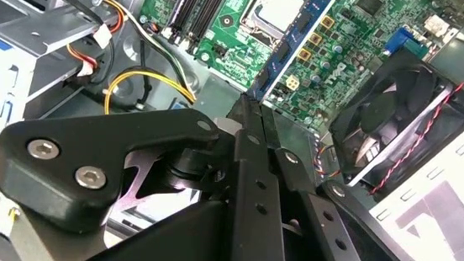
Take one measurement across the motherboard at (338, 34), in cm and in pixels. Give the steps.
Physical size ≈ 26.3 cm
Edges: (162, 34), (454, 34)
Apparent size = 454 − 162 = 292 px
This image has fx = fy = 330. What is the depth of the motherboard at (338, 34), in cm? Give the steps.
Distance from the camera = focal length × physical size / apparent size = 330 × 26.3 / 292 = 29.7 cm
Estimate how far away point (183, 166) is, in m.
0.110
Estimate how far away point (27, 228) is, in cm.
7.0
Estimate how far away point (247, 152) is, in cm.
10.9
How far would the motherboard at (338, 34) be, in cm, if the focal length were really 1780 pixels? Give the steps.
Distance from the camera = focal length × physical size / apparent size = 1780 × 26.3 / 292 = 160.3 cm
